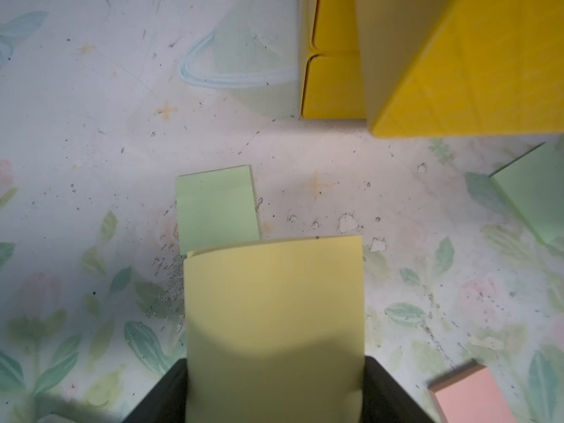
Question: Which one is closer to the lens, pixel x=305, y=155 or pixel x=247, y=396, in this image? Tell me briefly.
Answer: Pixel x=247, y=396, I think.

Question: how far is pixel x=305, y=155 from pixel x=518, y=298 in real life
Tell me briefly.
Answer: It comes to 9.3 in.

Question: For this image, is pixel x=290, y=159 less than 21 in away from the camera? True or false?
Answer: true

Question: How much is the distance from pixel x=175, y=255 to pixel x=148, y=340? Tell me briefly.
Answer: It comes to 2.9 in.

